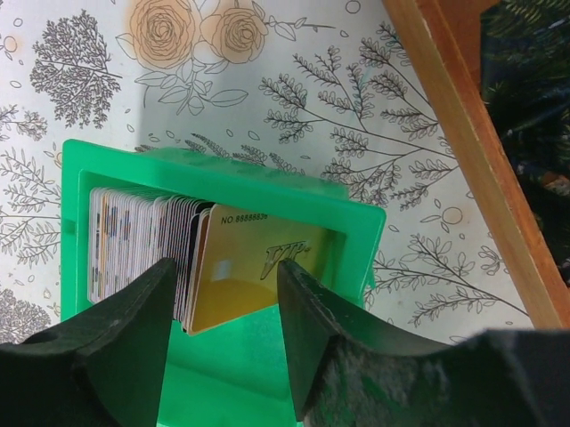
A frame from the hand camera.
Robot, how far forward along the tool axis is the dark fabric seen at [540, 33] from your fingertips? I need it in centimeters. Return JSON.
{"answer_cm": 2.5}
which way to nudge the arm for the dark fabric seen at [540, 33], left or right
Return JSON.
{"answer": "right"}
